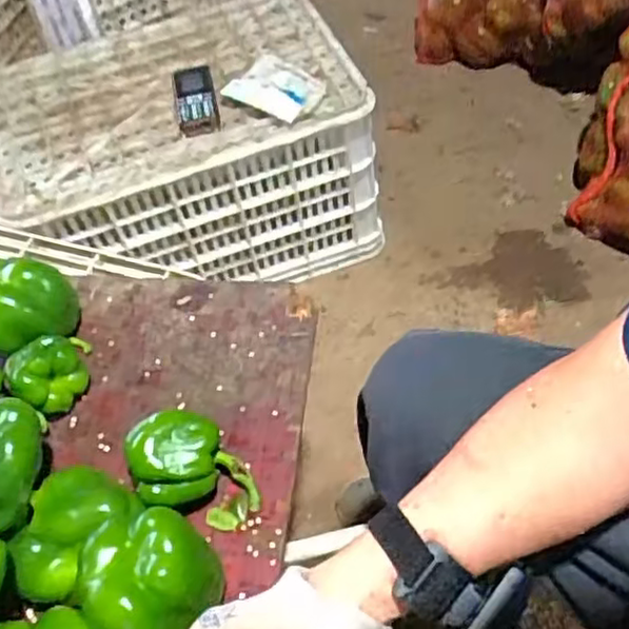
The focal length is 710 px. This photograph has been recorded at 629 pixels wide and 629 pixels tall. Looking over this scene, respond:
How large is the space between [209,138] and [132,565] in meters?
0.60

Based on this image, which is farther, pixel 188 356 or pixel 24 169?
pixel 24 169

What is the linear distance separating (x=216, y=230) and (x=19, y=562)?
1.881 ft

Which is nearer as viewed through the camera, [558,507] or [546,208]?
[558,507]

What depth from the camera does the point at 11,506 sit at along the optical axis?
49.2 cm

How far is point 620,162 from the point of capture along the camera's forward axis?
3.404ft

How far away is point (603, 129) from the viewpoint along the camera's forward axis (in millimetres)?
1068

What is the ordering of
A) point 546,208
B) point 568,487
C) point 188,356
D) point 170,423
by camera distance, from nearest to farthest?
point 568,487 < point 170,423 < point 188,356 < point 546,208

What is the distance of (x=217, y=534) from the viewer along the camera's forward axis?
53.4 centimetres

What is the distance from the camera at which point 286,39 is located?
40.43 inches

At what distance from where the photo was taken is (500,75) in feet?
4.36

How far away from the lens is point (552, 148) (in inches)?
47.54

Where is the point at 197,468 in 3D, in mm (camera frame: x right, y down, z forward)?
(-85, 113, 518)

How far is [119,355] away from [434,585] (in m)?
0.37

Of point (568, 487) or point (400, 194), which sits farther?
point (400, 194)

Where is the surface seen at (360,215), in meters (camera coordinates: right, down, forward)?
(0.070, -0.147, 1.054)

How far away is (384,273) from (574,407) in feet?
2.39

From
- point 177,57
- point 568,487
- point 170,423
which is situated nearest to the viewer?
point 568,487

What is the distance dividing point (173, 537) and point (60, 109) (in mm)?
732

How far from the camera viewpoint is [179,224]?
0.95m

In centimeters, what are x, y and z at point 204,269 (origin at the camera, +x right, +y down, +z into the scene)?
(-15.7, -6.5, 102.7)

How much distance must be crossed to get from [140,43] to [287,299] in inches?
24.15

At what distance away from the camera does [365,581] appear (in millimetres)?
375
